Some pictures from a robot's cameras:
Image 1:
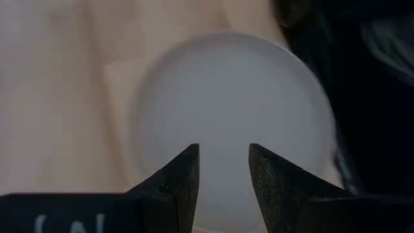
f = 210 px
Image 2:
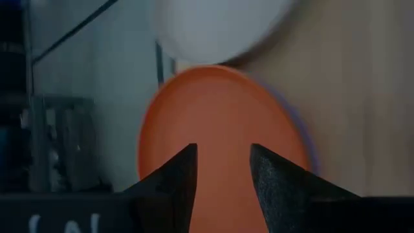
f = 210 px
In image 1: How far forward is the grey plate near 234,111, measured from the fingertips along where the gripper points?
0.106 m
